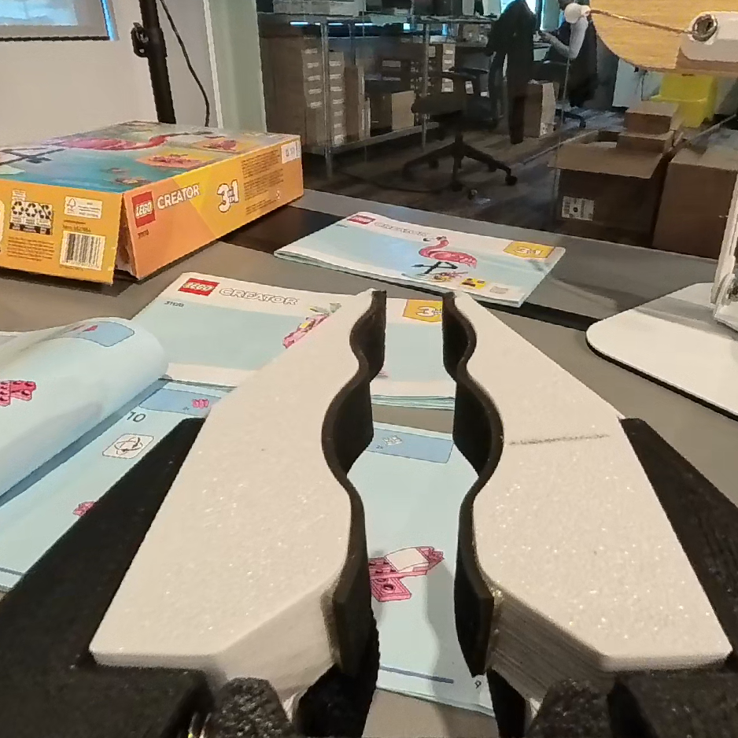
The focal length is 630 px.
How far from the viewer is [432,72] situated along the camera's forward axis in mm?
4431

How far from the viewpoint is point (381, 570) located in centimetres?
21.9

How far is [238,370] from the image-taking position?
1.106 ft

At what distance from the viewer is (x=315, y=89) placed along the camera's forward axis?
374.9 cm

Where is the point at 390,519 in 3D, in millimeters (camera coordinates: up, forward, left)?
(-56, 240, -10)

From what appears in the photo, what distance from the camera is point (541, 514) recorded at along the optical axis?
3.10 inches

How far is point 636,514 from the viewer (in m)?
0.078

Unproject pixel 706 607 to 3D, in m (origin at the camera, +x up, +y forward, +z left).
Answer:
(-0.026, 0.066, -0.037)

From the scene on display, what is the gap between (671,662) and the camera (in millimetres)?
62

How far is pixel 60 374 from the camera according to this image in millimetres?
279

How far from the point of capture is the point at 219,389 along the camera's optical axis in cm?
32.2
